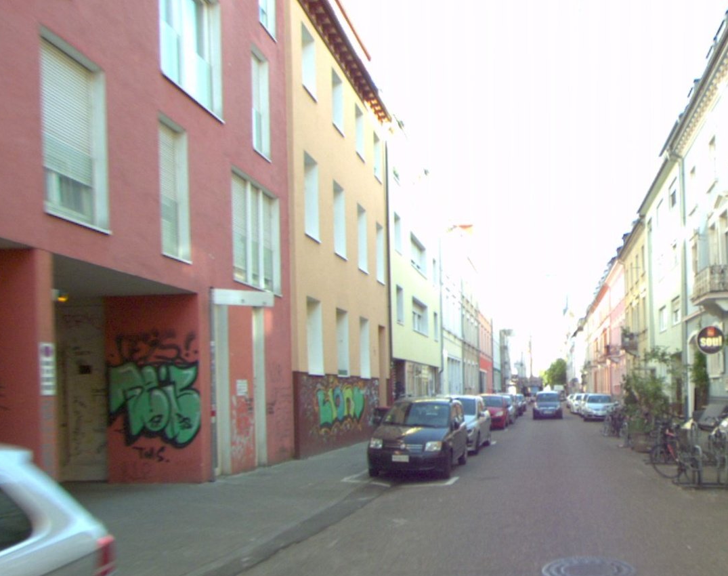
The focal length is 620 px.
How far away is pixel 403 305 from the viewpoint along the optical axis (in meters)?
24.8

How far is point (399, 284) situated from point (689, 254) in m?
12.5

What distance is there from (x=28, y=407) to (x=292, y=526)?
3186 millimetres

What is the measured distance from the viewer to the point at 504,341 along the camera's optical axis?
76.5 metres

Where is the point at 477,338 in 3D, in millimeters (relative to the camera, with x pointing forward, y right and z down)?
(50174, 9412, 3941)

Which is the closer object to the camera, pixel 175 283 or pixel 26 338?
pixel 26 338

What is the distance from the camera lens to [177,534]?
26.3 ft

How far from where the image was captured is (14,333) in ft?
26.8

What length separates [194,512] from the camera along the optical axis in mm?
9333

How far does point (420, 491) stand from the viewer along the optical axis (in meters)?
10.7

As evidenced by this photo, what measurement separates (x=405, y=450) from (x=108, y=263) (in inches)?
207

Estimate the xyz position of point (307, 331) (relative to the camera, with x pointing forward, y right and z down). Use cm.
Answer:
(1591, -117, 108)

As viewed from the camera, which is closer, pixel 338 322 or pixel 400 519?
pixel 400 519

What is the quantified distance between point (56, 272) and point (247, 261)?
4685 mm

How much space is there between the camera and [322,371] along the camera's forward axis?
16.0 m

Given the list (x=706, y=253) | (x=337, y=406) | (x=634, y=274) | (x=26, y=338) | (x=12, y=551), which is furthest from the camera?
(x=634, y=274)

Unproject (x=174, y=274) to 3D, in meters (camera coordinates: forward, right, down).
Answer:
(10.78, -2.68, -0.12)

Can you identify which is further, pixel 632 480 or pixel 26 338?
pixel 632 480

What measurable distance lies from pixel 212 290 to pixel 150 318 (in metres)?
1.04

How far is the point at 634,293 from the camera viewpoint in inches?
1624

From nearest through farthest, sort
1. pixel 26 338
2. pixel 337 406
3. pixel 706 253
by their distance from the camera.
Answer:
pixel 26 338
pixel 337 406
pixel 706 253

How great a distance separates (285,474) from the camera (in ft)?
42.3

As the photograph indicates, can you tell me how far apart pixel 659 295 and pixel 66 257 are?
96.9 feet
